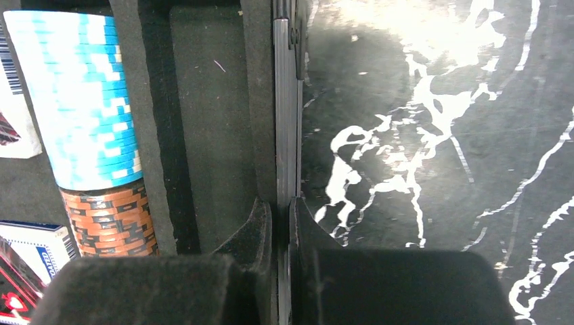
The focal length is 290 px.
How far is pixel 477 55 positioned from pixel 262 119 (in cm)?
10.9

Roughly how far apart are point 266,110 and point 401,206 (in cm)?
10.6

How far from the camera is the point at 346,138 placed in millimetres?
167

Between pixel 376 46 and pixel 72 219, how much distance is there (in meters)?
0.177

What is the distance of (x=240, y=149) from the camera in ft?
0.552

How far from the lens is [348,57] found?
0.151 metres

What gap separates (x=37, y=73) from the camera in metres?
0.120

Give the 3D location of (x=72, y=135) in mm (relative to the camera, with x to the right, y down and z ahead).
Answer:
(-96, -14, 130)

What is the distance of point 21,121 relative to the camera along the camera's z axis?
0.164 meters

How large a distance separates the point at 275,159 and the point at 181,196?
0.073m

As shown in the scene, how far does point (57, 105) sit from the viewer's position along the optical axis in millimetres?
125

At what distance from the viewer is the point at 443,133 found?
15.7 cm

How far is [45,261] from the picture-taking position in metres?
0.215

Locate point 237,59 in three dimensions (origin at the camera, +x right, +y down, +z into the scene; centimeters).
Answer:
(-2.6, -5.5, 15.1)

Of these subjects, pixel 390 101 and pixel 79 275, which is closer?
pixel 79 275

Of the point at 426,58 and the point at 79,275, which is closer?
the point at 79,275

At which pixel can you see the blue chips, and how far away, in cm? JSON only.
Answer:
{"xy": [88, 101], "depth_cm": 12.7}

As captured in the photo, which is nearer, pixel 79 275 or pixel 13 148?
pixel 79 275
